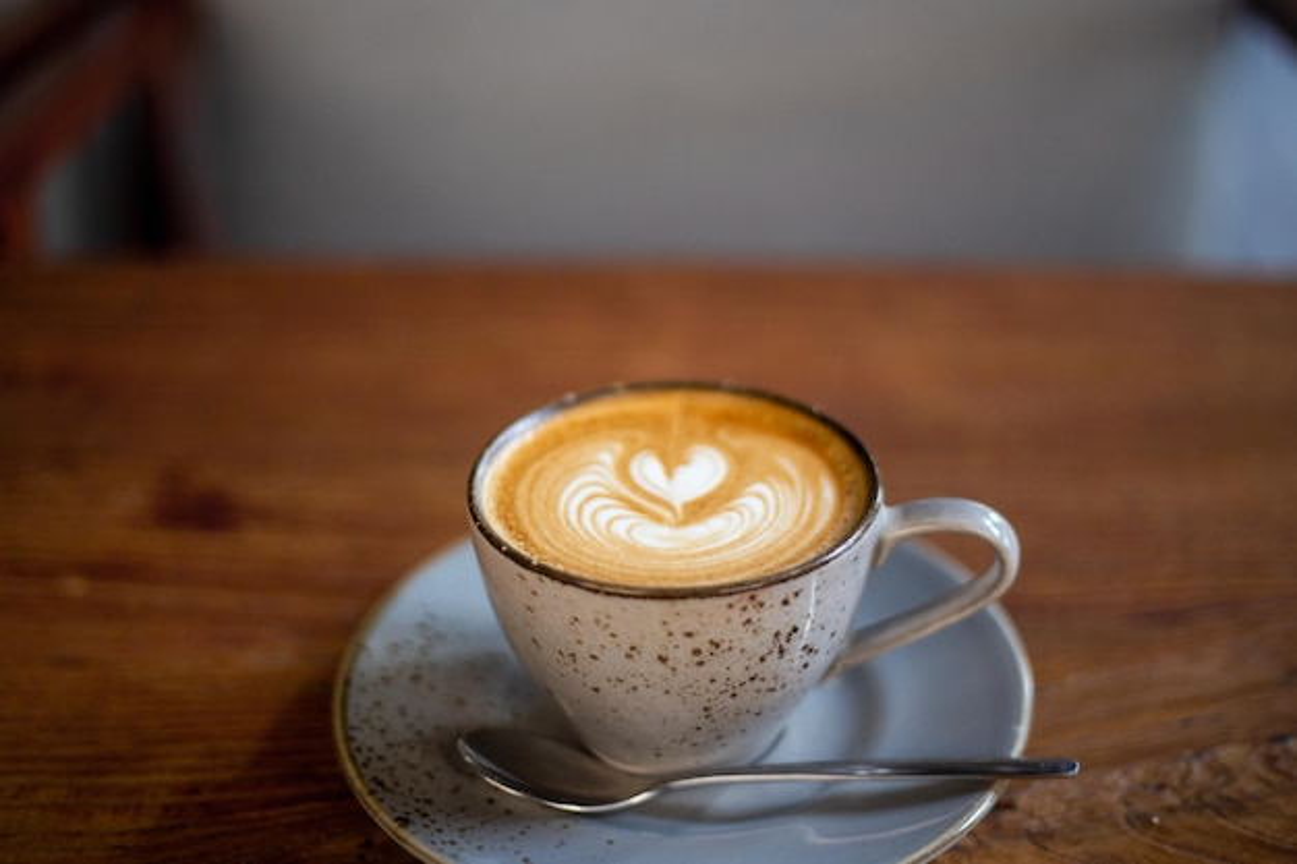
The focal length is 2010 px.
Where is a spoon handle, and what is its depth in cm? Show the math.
Position in the image: (894, 771)
Opposite edges: (666, 784), (1080, 767)
Apparent size = √((1080 - 666)² + (784 - 767)²) = 414 px
True size ≈ 8.8 cm
Depth = focal length · true size / apparent size = 2010 · 8.8 / 414 = 42.7 cm
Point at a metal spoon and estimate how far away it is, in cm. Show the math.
Position in the image: (622, 792)
Opposite edges: (460, 755), (1076, 773)
Apparent size = √((1076 - 460)² + (773 - 755)²) = 616 px
True size ≈ 13.4 cm
Depth = focal length · true size / apparent size = 2010 · 13.4 / 616 = 43.7 cm
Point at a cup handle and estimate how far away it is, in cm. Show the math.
Position in the image: (949, 601)
Opposite edges: (831, 676), (991, 510)
Apparent size = √((991 - 831)² + (676 - 510)²) = 231 px
True size ≈ 5.0 cm
Depth = focal length · true size / apparent size = 2010 · 5.0 / 231 = 43.5 cm
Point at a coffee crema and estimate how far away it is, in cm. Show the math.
Position in the image: (674, 490)
Opposite edges: (479, 494), (869, 481)
Apparent size = √((869 - 479)² + (494 - 481)²) = 390 px
True size ≈ 8.9 cm
Depth = focal length · true size / apparent size = 2010 · 8.9 / 390 = 45.9 cm
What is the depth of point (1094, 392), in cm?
62.3
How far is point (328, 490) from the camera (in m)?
0.571
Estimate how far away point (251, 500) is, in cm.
56.6
